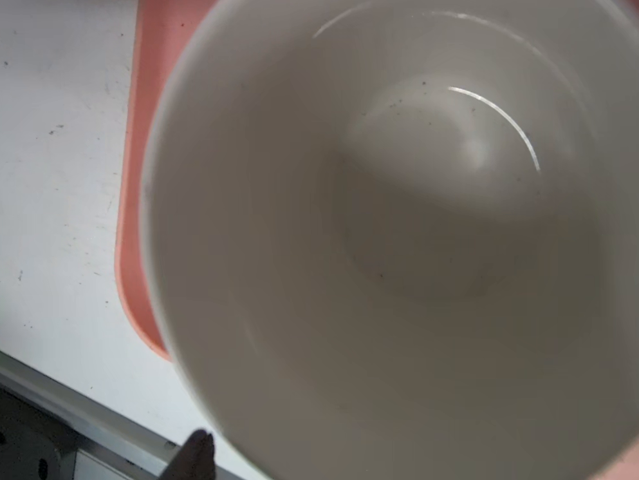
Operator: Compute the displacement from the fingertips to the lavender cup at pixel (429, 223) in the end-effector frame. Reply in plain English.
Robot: Roughly 3 centimeters to the right, 2 centimeters up and 6 centimeters forward.
